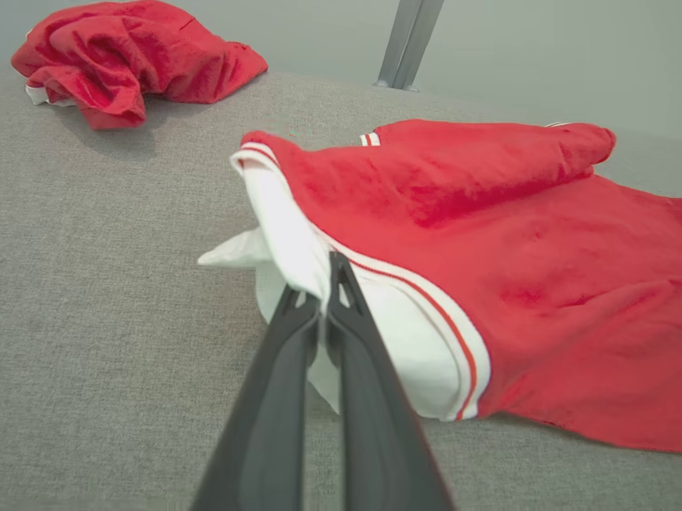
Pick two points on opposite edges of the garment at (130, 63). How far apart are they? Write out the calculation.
Actual size ≈ 23.3 cm
Endpoints: (20, 73), (254, 52)
Size in the image = √((254 - 20)² + (73 - 52)²) = 235 px
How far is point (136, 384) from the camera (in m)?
0.179
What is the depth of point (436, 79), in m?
0.703
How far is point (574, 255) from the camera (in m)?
0.255
